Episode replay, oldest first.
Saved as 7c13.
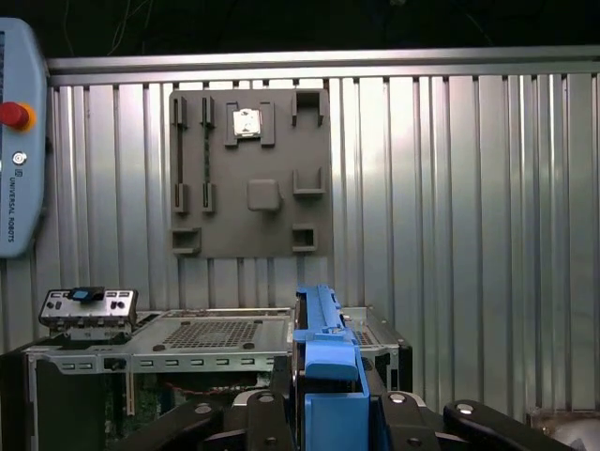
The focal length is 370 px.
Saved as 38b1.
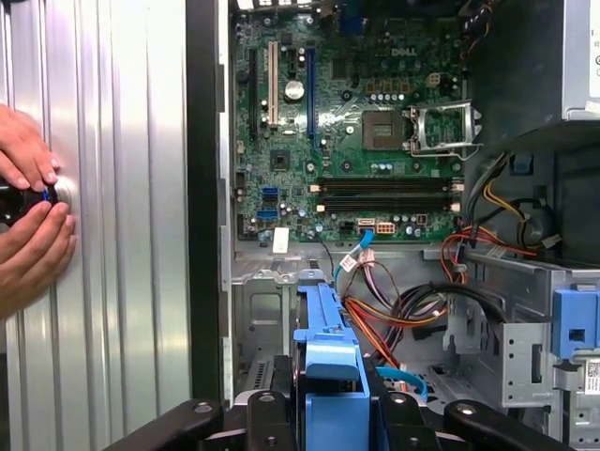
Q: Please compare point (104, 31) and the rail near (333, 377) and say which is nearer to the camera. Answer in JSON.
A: {"result": "rail near (333, 377)"}
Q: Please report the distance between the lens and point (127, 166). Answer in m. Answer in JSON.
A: {"result_m": 0.416}
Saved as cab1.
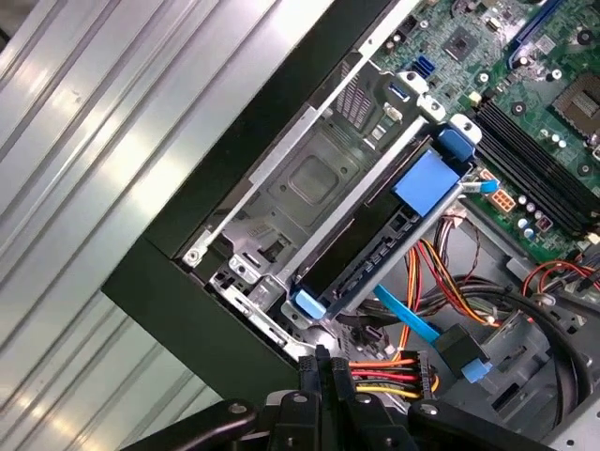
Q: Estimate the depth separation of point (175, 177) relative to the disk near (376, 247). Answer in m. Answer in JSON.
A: {"result_m": 0.161}
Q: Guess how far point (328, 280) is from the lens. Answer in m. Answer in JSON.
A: {"result_m": 0.189}
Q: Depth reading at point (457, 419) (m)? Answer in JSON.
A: {"result_m": 0.100}
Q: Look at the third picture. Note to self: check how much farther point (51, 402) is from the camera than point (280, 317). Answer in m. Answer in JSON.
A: {"result_m": 0.183}
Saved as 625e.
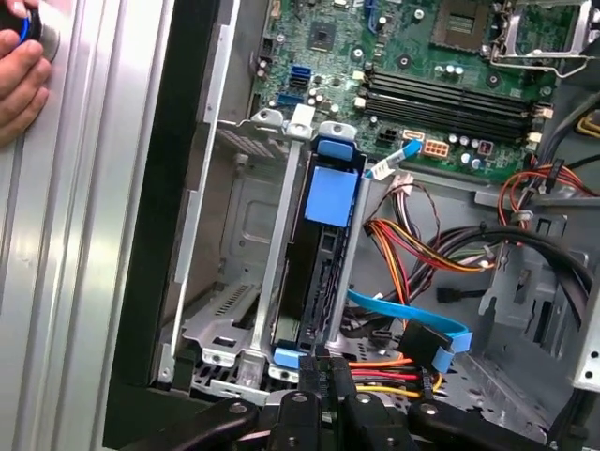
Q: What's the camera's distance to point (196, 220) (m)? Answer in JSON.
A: {"result_m": 0.174}
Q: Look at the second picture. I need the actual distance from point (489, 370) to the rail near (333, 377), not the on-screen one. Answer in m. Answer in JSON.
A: {"result_m": 0.294}
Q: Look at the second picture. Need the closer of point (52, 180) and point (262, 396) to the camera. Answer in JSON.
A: {"result": "point (262, 396)"}
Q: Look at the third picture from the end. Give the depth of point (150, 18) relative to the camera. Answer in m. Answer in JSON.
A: {"result_m": 0.409}
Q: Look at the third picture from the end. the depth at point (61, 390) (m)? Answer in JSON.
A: {"result_m": 0.426}
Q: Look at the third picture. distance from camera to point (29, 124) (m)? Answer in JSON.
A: {"result_m": 0.349}
